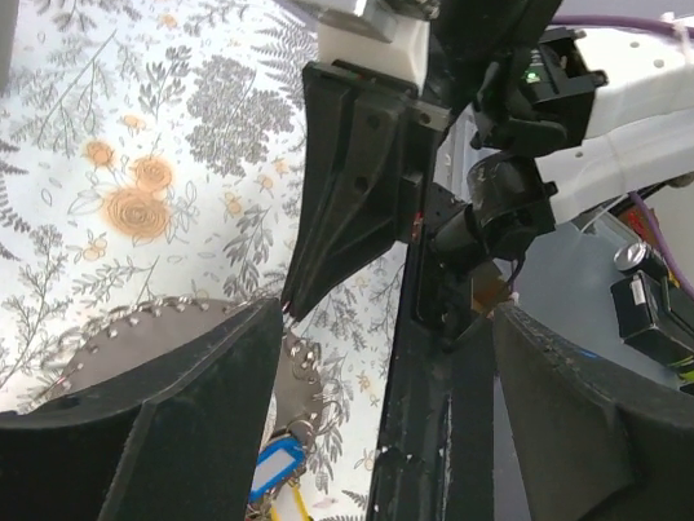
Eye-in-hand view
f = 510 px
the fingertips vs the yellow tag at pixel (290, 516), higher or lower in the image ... higher
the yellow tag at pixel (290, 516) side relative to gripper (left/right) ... left
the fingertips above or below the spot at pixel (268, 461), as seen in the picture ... above
